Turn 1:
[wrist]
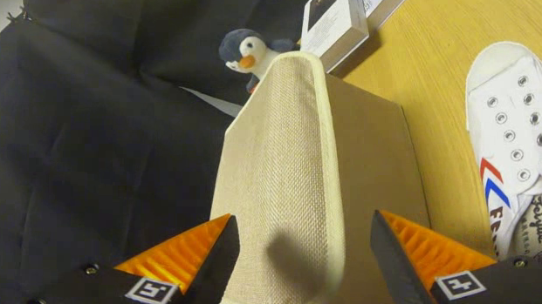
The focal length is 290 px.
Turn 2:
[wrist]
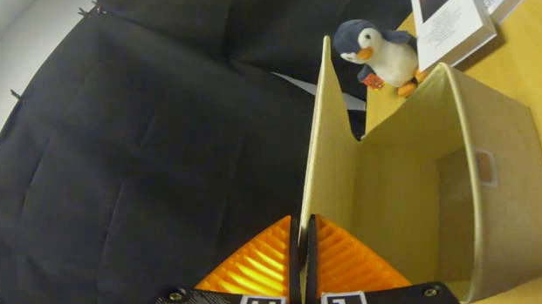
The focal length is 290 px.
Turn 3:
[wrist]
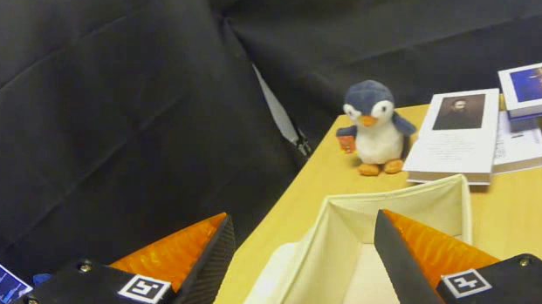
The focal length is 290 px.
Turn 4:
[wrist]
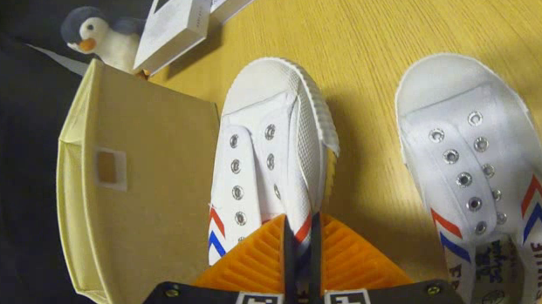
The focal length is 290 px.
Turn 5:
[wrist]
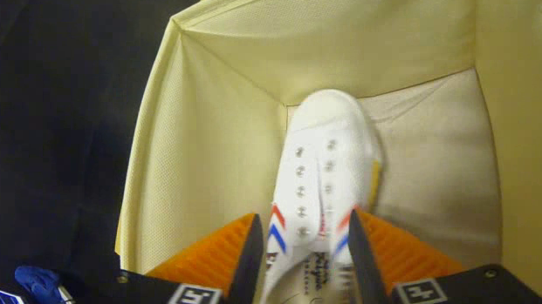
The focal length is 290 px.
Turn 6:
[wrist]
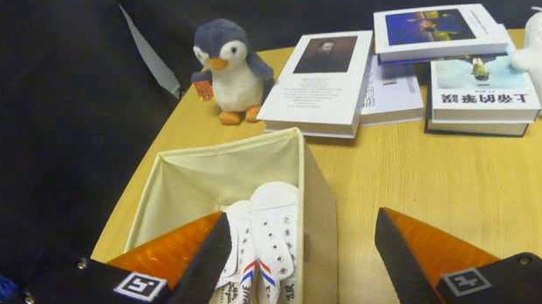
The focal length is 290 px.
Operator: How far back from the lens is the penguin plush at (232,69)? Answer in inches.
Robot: About 20.1 in from the camera.
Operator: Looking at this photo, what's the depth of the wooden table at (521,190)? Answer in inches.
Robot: Roughly 11.2 in from the viewpoint.
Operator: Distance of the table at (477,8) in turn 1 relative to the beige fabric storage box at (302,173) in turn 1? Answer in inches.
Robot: About 11.8 in apart.
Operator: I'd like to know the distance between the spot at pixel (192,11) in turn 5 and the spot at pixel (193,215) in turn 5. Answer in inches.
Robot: Somewhere around 5.6 in.
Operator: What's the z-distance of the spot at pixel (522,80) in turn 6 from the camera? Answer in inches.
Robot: Close to 11.9 in.
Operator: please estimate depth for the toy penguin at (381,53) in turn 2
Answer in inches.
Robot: That's 20.8 in.
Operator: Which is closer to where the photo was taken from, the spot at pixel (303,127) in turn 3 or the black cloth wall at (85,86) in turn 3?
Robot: Going with the black cloth wall at (85,86) in turn 3.
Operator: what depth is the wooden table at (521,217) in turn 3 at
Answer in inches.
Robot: 12.6 in.
